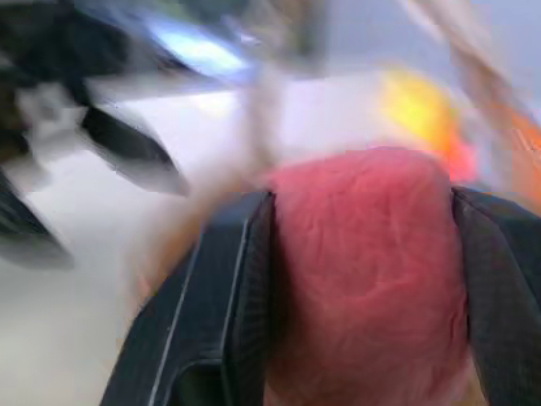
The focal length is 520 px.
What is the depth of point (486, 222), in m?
0.077
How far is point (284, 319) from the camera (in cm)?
8.4
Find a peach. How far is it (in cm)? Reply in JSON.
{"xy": [364, 287], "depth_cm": 8.1}
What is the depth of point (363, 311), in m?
0.079
